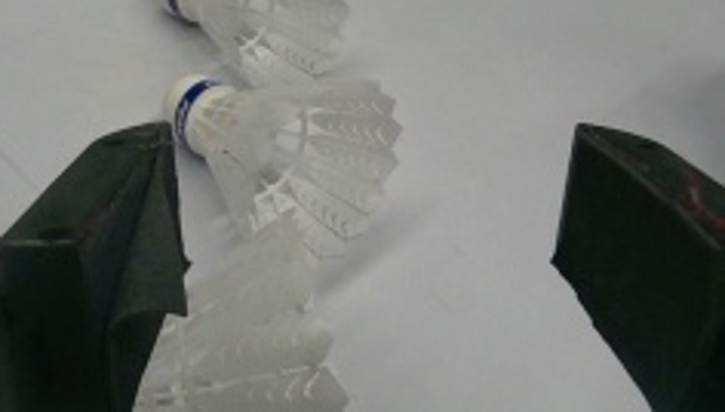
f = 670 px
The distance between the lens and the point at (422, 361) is 199 millimetres.
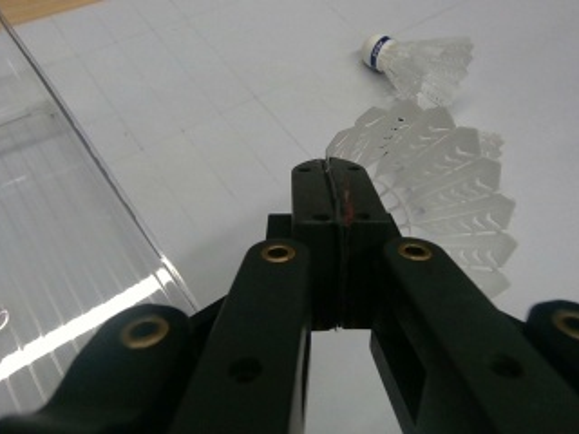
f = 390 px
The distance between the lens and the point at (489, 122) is 304 millimetres.
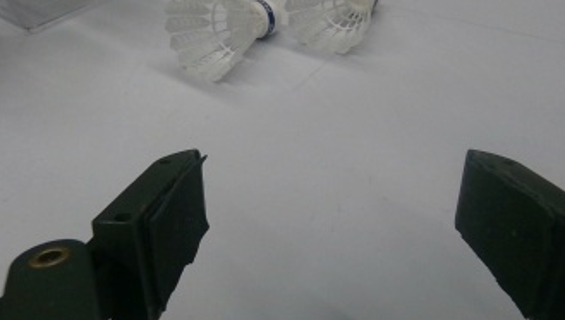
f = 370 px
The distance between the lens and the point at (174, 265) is 80 millimetres.
